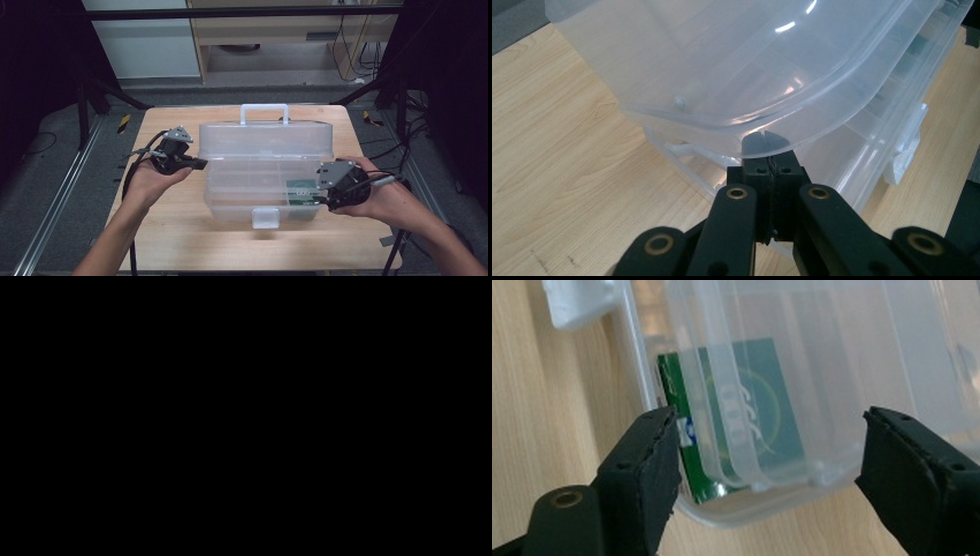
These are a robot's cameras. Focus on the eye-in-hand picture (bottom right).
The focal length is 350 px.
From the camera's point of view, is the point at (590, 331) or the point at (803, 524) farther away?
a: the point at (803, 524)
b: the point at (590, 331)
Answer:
a: the point at (803, 524)
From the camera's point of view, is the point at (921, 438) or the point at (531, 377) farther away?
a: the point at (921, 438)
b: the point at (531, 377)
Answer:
b: the point at (531, 377)
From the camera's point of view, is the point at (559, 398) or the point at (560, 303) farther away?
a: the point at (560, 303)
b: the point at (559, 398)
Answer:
b: the point at (559, 398)
